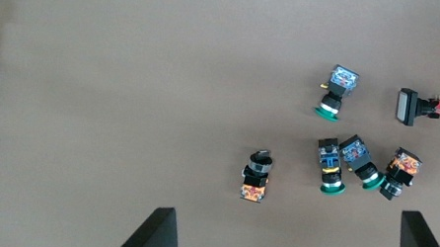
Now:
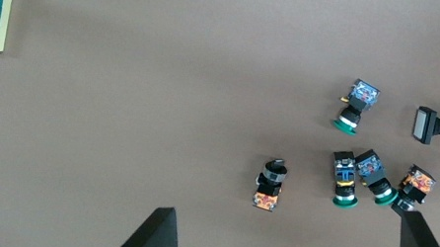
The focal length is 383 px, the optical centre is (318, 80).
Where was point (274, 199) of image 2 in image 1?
[261, 190]
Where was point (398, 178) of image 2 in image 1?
[384, 162]
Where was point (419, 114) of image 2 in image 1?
[401, 96]
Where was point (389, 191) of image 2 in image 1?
[375, 175]
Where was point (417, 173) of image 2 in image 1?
[403, 155]
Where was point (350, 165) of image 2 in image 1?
[334, 151]
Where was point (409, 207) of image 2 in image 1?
[398, 191]
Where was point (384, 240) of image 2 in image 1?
[375, 225]
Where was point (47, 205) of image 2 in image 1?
[40, 209]
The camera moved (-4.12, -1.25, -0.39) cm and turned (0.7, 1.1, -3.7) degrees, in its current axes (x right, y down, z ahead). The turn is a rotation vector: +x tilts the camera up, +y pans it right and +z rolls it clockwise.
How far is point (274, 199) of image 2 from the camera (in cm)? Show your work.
Match in image 1: (261, 190)
Lens distortion: small
Without the rotation = (261, 190) rotated by (-0.7, -1.1, 3.7) degrees = (246, 191)
Shift in x = 246 - 274 = -28 px
Pixels from centre = 246 - 318 = -72 px
Depth = (focal length · move right - pixels from centre · move ahead) / shift = (383 · (-4.12) - (-72) · (-0.39)) / (-28) = (-1577.96 - 28.08) / (-28) = -1606.04 / (-28) = 57.4 cm
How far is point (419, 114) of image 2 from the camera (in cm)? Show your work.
Match in image 1: (401, 96)
Lens distortion: small
Without the rotation = (401, 96) rotated by (-0.7, -1.1, 3.7) degrees = (392, 106)
Shift in x = 392 - 419 = -27 px
Pixels from centre = 392 - 318 = 74 px
Depth = (focal length · move right - pixels from centre · move ahead) / shift = (383 · (-4.12) - 74 · (-0.39)) / (-27) = (-1577.96 - (-28.86)) / (-27) = -1549.1 / (-27) = 57.4 cm
